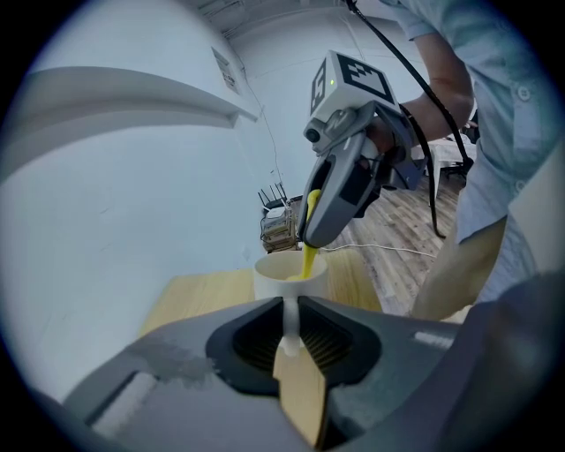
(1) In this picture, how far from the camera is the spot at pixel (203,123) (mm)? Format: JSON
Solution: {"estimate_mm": 707}
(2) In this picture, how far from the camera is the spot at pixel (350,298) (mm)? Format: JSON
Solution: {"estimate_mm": 173}
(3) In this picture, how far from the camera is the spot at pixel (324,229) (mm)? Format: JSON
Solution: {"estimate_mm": 108}
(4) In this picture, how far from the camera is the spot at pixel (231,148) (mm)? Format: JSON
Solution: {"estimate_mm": 1060}
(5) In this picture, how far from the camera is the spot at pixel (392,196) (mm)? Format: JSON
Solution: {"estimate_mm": 1282}
